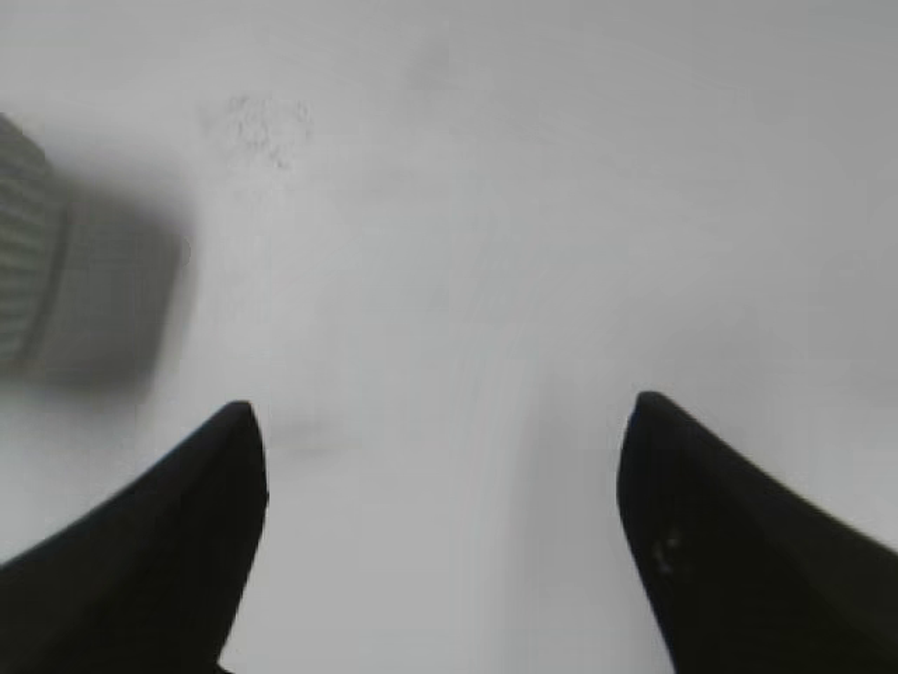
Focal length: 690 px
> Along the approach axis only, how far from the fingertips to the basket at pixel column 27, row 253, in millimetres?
roughly 220 millimetres
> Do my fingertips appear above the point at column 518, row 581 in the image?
yes
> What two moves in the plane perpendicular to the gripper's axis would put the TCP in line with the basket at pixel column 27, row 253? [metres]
left by 0.196 metres, then down by 0.039 metres
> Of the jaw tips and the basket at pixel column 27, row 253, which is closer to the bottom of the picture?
the jaw tips
